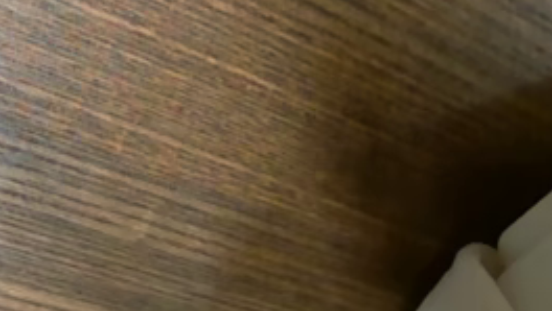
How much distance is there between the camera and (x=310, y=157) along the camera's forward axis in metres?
0.116

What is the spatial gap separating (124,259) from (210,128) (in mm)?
28

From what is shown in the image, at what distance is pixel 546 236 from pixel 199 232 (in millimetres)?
60

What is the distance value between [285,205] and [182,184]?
18 mm

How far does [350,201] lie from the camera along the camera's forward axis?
0.392 ft

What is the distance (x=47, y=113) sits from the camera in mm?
108

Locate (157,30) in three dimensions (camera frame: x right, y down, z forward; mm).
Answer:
(-17, -19, 105)

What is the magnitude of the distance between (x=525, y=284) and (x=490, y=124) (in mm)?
29

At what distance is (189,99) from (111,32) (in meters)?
0.015

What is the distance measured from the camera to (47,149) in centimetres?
11.0

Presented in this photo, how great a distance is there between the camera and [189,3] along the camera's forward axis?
4.08 inches

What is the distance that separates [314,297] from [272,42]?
49 millimetres

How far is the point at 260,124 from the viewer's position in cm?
11.2

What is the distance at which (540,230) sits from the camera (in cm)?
11.7

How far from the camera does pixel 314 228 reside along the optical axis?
121mm

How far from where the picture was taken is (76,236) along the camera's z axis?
11.6cm

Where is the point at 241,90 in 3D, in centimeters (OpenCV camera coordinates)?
(-0.5, -1.0, 11.0)

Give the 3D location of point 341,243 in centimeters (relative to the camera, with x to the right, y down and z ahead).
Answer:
(1.2, 1.6, 12.3)
